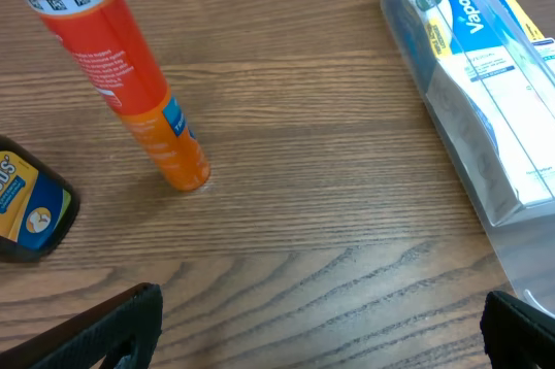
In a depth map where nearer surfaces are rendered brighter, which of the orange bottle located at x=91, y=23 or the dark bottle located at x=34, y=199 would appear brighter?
The orange bottle.
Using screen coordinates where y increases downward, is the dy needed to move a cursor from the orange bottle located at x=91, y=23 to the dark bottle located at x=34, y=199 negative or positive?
Positive.
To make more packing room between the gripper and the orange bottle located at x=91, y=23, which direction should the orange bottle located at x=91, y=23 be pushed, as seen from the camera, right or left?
Left.
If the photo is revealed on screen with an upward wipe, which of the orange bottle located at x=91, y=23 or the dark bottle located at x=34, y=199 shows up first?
The dark bottle.
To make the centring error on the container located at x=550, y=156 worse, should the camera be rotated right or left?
Left.
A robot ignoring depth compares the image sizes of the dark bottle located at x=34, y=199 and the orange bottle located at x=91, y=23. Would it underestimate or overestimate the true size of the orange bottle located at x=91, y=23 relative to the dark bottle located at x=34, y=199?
Overestimate.
